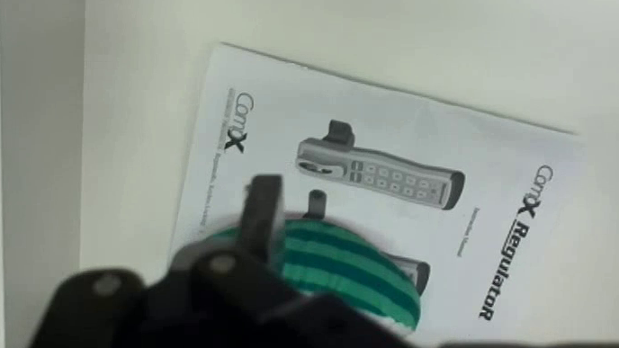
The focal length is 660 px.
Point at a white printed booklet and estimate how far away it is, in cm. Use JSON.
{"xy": [509, 147], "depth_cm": 36.9}
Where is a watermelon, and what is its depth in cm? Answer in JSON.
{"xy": [347, 264], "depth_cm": 35.8}
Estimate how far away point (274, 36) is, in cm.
35.7
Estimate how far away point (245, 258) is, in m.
0.117
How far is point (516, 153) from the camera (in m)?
0.370
